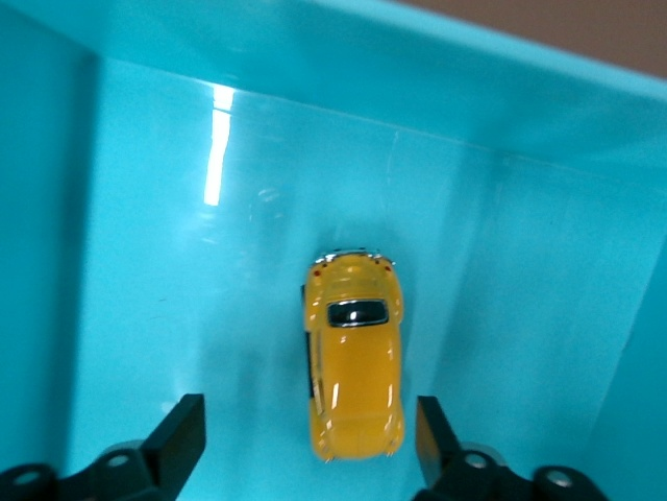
Question: Before I do anything, I need to know how wide the car is.
[A] 166 millimeters
[B] 80 millimeters
[C] 345 millimeters
[D] 39 millimeters
Answer: D

